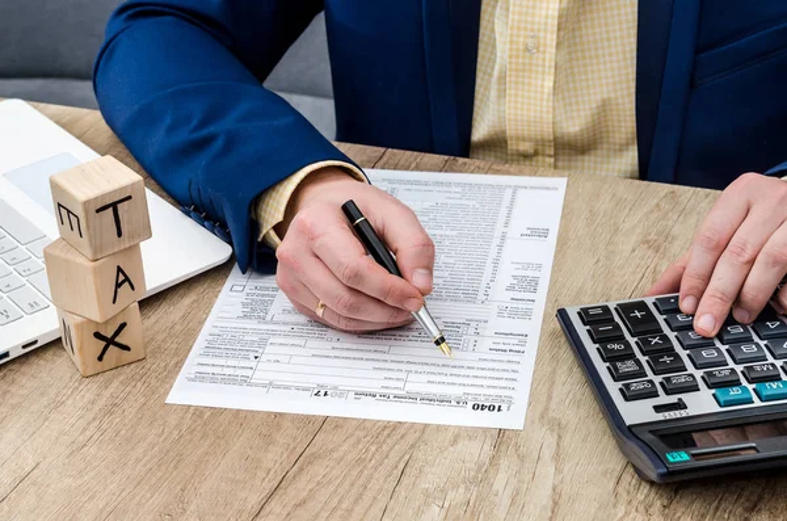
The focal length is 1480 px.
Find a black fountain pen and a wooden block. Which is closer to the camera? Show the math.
Black fountain pen: at (391, 268), depth ≈ 94.8 cm
Wooden block: at (101, 208), depth ≈ 85.1 cm
Depths: 85.1 < 94.8
Closer to the camera: wooden block
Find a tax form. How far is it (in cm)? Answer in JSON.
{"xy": [403, 360], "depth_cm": 93.0}
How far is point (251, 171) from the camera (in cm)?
104.7
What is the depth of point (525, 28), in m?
1.222
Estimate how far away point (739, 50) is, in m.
1.198
